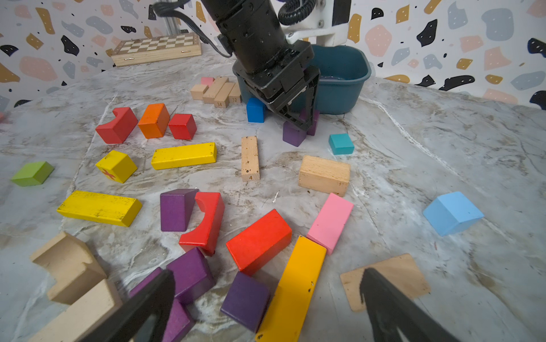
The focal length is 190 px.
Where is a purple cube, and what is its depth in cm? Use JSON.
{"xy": [245, 302], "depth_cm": 15.1}
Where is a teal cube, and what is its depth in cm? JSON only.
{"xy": [340, 141], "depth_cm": 28.8}
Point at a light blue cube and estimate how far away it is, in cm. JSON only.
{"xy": [452, 213], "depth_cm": 19.1}
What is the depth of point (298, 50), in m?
0.201
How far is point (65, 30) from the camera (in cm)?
50.3
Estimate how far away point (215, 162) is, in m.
0.289
